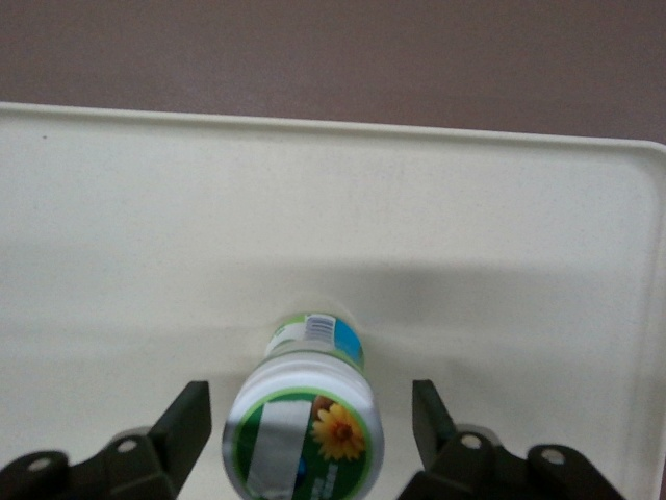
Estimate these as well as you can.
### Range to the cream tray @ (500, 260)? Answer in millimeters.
210 mm

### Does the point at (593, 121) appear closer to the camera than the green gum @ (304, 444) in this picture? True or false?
False

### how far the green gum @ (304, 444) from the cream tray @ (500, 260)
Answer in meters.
0.137 m

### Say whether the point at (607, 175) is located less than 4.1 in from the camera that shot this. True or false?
False

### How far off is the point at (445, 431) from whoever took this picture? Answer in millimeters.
107 mm

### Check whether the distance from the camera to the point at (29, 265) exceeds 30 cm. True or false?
False

